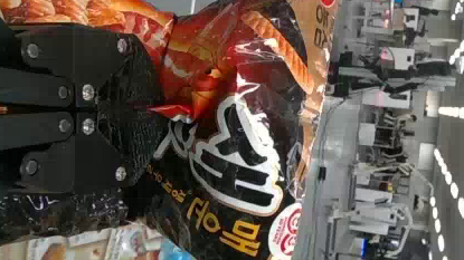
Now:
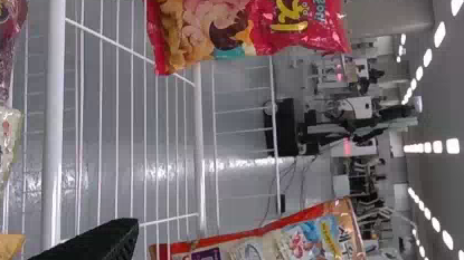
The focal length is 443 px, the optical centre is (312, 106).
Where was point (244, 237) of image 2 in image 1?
hidden
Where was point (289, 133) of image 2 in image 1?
hidden
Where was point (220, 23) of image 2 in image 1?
out of view
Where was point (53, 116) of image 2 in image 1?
out of view
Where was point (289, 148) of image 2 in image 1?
hidden
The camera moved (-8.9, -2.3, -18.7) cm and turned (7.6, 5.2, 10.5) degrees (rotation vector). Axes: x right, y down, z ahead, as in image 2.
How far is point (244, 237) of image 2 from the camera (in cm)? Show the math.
Match in image 1: hidden, so can't triangulate
Depth ≈ 46.2 cm
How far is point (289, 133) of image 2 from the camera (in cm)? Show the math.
Match in image 1: hidden, so can't triangulate
Depth ≈ 429.2 cm
